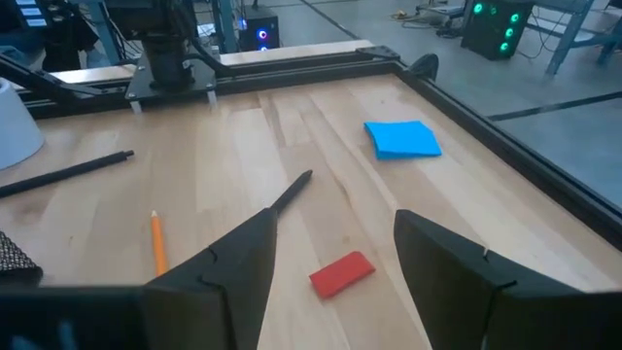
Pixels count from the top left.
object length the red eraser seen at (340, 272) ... 4.8 cm.
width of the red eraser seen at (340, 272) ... 2.1 cm.
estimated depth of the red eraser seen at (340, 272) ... 24.0 cm.
